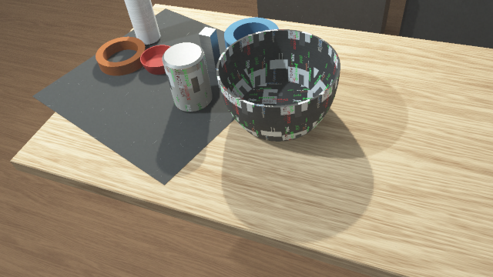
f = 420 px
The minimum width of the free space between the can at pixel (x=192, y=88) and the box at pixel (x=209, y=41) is 2.0 in.
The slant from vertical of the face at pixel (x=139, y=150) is 90°.
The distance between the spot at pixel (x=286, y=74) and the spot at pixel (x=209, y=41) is 6.4 in.
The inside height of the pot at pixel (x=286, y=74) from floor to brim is 4.0 in.
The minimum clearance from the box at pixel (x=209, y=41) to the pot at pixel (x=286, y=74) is 2.8 in.
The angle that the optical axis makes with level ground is 48°.
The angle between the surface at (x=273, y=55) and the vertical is 11°.
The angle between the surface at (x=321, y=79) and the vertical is 19°.
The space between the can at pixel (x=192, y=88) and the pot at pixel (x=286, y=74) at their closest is 1.2 in.
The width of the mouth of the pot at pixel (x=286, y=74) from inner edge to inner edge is 7.8 in.
